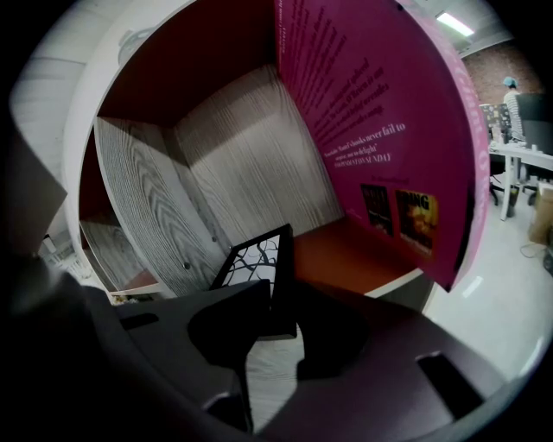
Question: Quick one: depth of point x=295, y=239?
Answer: Approx. 19.8 centimeters

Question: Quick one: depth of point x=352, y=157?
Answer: Approx. 9.9 centimeters

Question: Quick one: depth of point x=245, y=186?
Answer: Approx. 18.5 centimeters

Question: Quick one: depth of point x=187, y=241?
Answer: Approx. 14.0 centimeters

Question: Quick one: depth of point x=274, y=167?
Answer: Approx. 17.3 centimeters

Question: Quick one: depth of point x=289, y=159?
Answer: Approx. 16.8 centimeters

